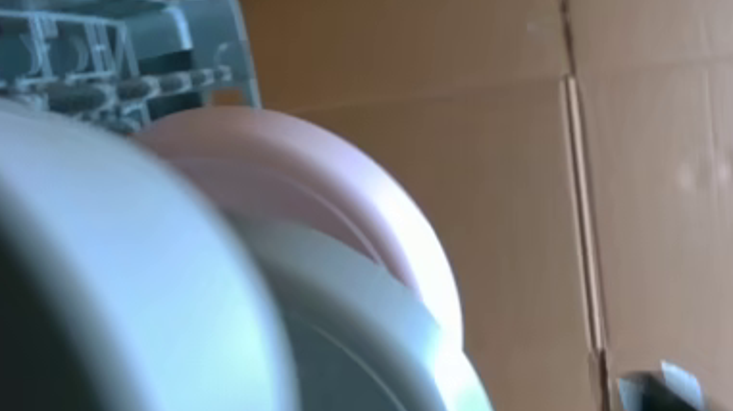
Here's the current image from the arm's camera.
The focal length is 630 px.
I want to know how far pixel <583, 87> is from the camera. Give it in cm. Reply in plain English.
Along the camera's viewing axis, pixel <583, 87> is 80.2cm out.

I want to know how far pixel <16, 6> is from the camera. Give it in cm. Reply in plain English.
Along the camera's viewing axis, pixel <16, 6> is 32.0cm out.

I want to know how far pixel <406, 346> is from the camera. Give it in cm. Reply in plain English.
Along the camera's viewing axis, pixel <406, 346> is 18.4cm out.

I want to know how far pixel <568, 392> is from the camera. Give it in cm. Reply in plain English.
Along the camera's viewing axis, pixel <568, 392> is 85.8cm out.

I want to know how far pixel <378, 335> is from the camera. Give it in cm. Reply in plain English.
Along the camera's viewing axis, pixel <378, 335> is 18.2cm out.

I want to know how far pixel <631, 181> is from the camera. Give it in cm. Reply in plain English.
Along the camera's viewing axis, pixel <631, 181> is 81.8cm out.

